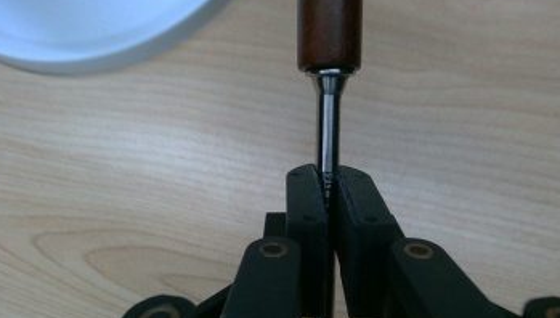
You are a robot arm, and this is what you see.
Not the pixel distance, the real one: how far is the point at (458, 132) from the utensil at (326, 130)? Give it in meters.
0.102m
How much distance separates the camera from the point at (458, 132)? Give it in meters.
0.165m
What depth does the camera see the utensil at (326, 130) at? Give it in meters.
0.095m
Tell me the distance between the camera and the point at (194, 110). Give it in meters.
0.182m
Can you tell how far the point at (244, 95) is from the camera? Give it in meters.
0.181m
